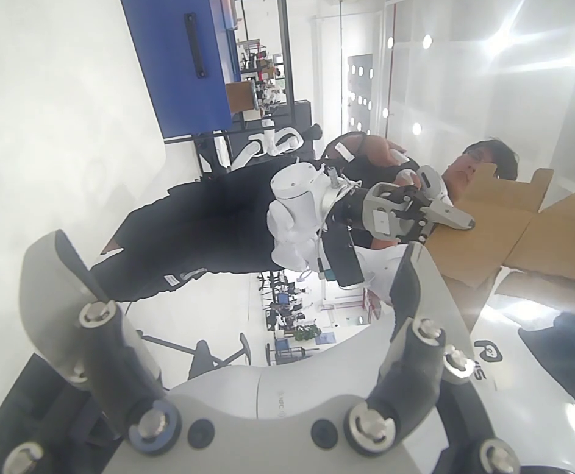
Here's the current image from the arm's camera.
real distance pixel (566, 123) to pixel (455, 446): 500.0cm.
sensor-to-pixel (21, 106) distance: 26.6cm.
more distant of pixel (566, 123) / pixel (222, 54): Pixel (566, 123).
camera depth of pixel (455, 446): 7.4cm.
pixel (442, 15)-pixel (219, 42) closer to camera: Pixel (219, 42).
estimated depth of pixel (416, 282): 10.4cm.
